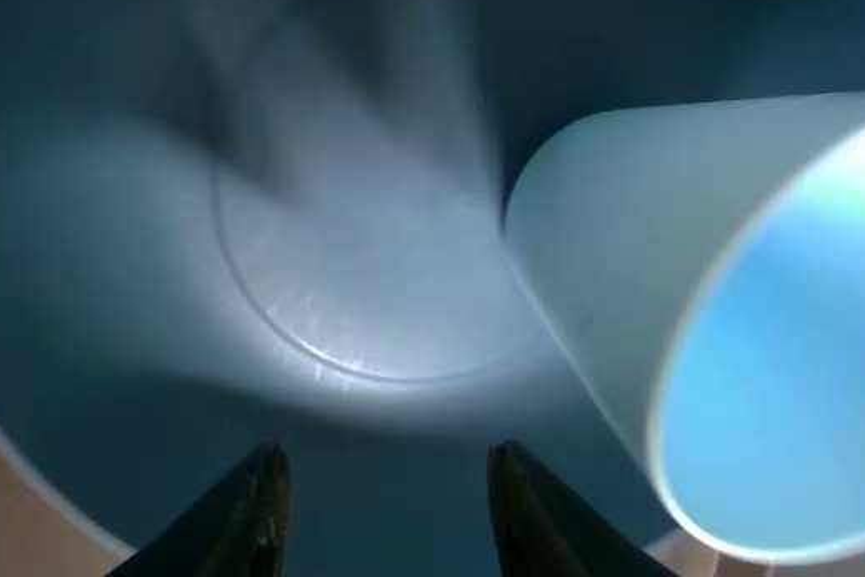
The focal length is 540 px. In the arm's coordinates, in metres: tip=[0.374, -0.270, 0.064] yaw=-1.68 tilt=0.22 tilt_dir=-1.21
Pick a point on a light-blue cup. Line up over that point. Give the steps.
Light-blue cup: pixel (710, 219)
Where the gripper would land: (336, 319)
Gap right in the picture ≈ 0.039 m
Gap up in the picture ≈ 0.048 m
Picture right, in the arm's axes = (cos(yaw), sin(yaw)) = (cos(-1.68), sin(-1.68)) = (-0.109, -0.994)
Picture up, in the arm's axes = (-sin(yaw), cos(yaw)) = (0.994, -0.109)
Move = gap right * picture right + gap up * picture up = 0.039 * (-0.109, -0.994) + 0.048 * (0.994, -0.109) = (0.043, -0.044) m
New position = tip + move = (0.374, -0.270) + (0.043, -0.044) = (0.417, -0.314) m
Length of the move = sqrt(0.043^2 + (-0.044)^2) = 0.062 m
Lined up before the move (within 0.02 m)? 0.062 >= 0.02, so no
